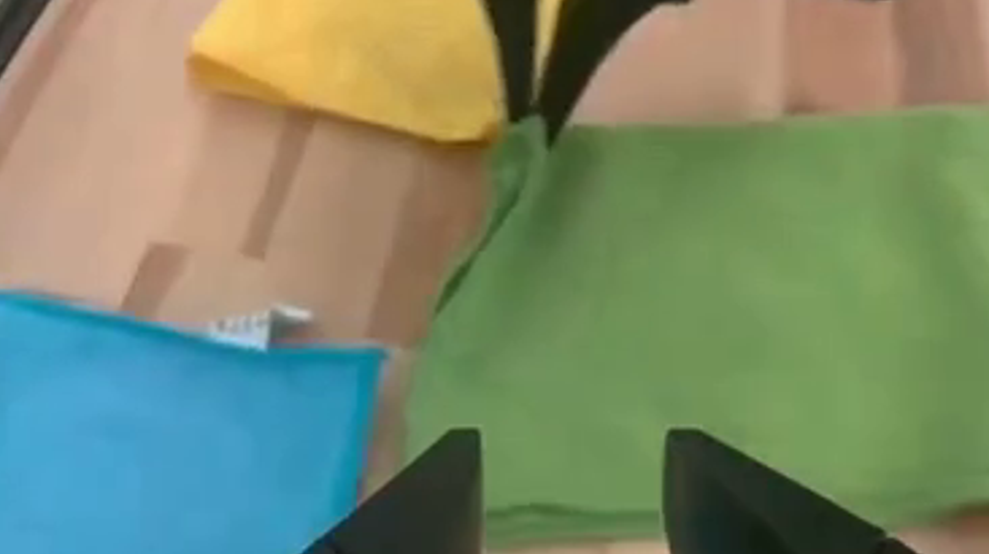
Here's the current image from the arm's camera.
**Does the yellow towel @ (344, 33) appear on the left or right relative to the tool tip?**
Aligning the TCP with the yellow towel @ (344, 33) requires a shift to the left.

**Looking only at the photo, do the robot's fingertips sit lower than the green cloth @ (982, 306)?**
Yes.

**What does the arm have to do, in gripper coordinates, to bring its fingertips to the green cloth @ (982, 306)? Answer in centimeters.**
The TCP reaches the green cloth @ (982, 306) after a tool-frame translation of 14.9 centimeters to the right, 4.2 centimeters down and 16.7 centimeters forward.

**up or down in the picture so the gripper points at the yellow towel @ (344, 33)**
Per the wrist feed, pointing the jaws at the yellow towel @ (344, 33) needs a move up.

